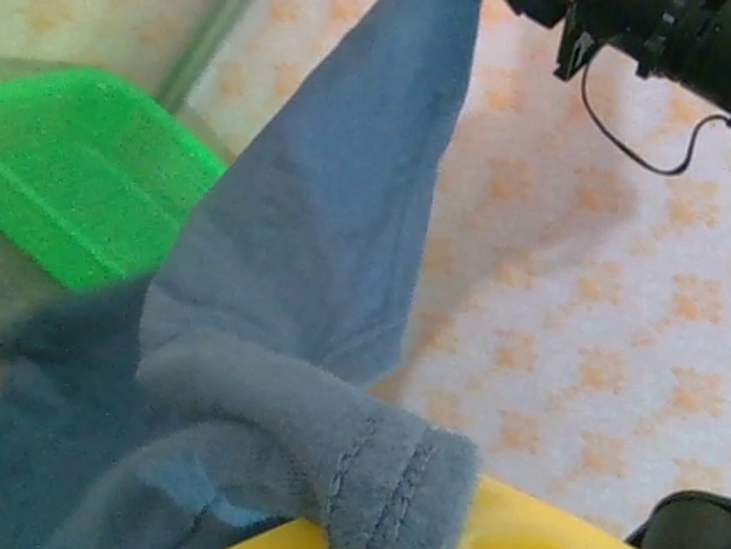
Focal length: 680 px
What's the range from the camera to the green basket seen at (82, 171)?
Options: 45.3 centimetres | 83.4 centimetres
83.4 centimetres
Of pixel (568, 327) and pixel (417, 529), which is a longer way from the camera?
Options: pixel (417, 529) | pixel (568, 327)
pixel (568, 327)
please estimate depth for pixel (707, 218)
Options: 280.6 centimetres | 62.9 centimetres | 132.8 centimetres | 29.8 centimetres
62.9 centimetres
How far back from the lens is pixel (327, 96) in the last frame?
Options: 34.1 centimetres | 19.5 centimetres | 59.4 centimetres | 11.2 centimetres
34.1 centimetres
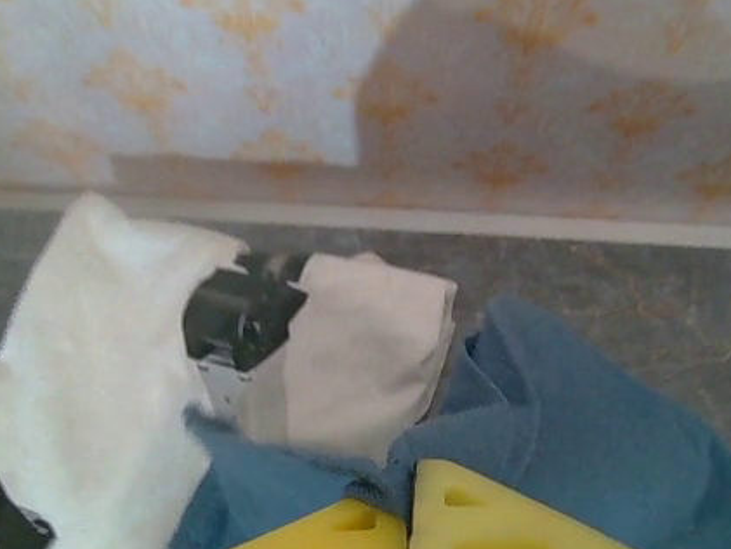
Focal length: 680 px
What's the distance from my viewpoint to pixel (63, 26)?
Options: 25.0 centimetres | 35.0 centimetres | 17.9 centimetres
35.0 centimetres
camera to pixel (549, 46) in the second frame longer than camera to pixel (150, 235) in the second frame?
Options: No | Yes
No
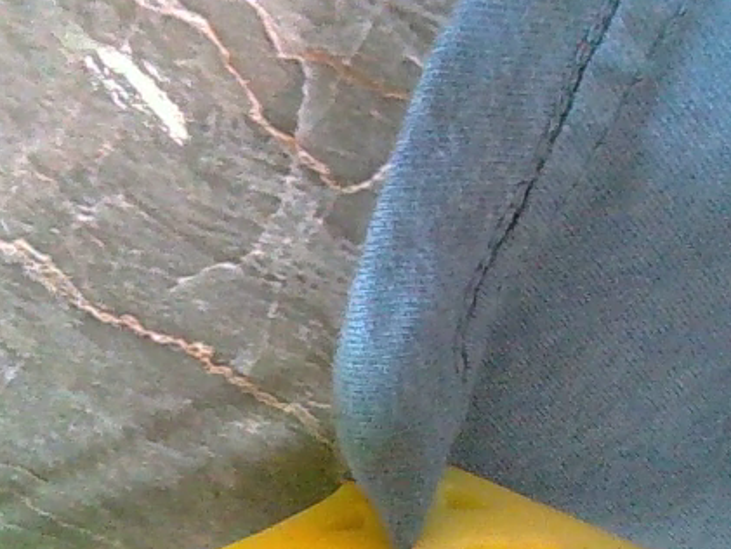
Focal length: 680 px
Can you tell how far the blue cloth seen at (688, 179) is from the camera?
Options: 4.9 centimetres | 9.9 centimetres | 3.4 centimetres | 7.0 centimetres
7.0 centimetres
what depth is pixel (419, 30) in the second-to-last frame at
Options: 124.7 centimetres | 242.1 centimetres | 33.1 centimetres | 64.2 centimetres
33.1 centimetres
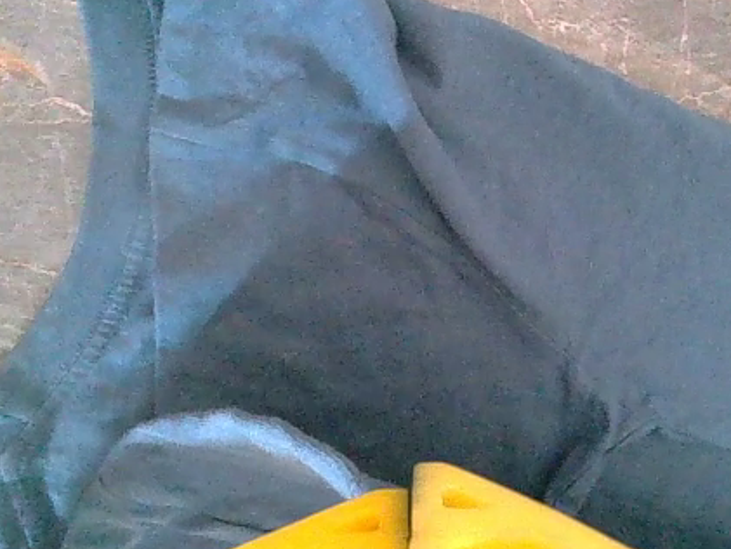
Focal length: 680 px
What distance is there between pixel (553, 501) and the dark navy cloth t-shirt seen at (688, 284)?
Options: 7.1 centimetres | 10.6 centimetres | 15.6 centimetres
10.6 centimetres
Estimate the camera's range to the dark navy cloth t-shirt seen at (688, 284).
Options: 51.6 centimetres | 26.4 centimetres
26.4 centimetres
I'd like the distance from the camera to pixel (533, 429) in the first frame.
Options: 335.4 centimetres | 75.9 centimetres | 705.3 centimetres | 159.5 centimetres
75.9 centimetres
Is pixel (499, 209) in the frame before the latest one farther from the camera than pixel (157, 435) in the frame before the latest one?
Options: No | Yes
No
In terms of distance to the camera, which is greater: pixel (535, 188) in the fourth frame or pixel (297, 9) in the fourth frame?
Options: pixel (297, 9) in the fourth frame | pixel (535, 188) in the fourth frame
pixel (535, 188) in the fourth frame
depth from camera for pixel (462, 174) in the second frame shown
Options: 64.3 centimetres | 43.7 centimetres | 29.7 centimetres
43.7 centimetres
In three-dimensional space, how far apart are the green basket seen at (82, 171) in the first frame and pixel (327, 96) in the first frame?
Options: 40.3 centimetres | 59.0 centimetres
59.0 centimetres
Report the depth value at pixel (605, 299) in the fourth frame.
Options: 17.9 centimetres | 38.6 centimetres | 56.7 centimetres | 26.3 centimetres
26.3 centimetres
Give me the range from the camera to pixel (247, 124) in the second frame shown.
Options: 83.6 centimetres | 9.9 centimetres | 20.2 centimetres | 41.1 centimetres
41.1 centimetres
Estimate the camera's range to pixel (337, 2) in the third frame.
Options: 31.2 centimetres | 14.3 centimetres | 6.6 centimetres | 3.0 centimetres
6.6 centimetres
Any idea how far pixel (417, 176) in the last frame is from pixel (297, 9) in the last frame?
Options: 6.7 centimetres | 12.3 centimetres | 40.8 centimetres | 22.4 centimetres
6.7 centimetres
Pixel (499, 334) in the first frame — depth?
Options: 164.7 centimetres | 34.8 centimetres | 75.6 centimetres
75.6 centimetres
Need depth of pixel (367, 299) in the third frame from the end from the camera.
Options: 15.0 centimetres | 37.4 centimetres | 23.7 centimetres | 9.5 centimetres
37.4 centimetres
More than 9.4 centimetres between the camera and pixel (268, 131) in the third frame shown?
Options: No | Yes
No
